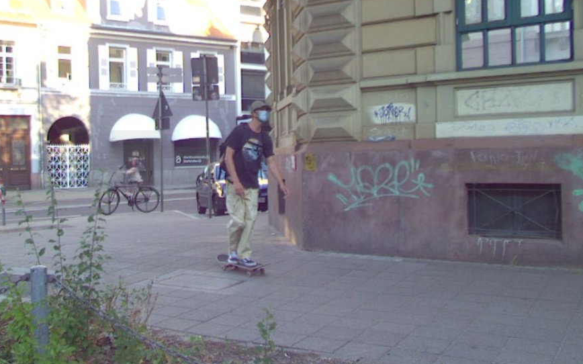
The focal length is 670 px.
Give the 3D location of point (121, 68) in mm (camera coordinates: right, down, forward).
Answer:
(-9215, -6025, 35399)

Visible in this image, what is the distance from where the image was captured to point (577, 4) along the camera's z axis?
283 inches

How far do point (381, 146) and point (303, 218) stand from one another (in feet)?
4.26

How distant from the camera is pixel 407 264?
287 inches

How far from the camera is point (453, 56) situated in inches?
299

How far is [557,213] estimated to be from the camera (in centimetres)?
731

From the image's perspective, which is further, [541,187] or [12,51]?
[12,51]

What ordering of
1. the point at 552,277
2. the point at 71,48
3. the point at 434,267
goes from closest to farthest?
the point at 552,277 < the point at 434,267 < the point at 71,48

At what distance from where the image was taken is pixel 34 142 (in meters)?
31.9

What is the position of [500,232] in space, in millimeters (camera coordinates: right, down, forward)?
(2137, 511, 7527)

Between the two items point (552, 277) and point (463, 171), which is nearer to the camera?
point (552, 277)

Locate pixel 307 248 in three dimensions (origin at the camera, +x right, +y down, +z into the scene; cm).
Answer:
(16, 78, 836)

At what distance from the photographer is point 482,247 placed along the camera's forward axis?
24.4 feet

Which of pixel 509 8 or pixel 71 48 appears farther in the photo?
pixel 71 48

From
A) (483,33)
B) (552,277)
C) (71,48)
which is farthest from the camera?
(71,48)

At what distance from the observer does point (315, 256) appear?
7.80m

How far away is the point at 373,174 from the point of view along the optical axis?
792 centimetres

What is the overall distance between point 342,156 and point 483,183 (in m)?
1.54

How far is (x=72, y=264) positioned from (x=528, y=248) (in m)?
4.98

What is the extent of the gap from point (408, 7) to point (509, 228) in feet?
8.51

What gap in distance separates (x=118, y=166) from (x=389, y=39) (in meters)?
30.0

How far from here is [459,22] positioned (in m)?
7.69

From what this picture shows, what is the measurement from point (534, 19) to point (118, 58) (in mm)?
33076
